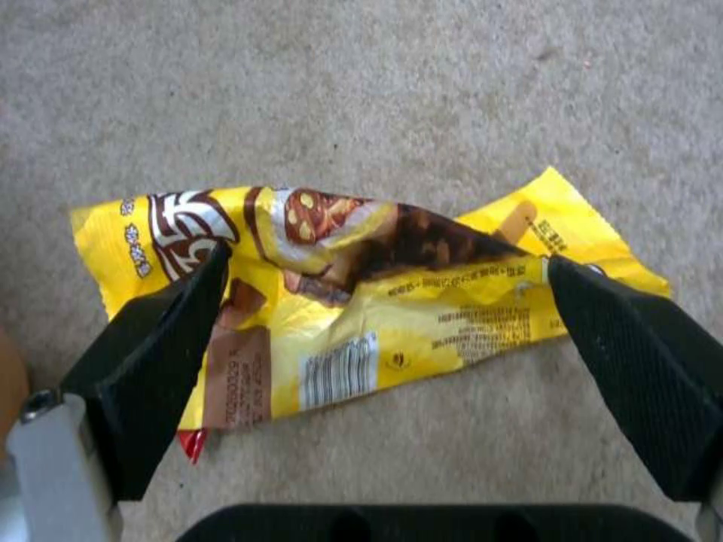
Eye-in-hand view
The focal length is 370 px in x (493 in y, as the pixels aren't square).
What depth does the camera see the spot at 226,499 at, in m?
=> About 0.145 meters
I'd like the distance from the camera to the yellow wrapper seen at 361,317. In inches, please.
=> About 5.6 inches
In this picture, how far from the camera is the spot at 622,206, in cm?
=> About 18.9 centimeters
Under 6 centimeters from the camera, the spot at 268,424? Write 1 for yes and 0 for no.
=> 0
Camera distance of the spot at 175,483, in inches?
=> About 5.8 inches
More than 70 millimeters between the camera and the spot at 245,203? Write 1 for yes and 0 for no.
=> 1
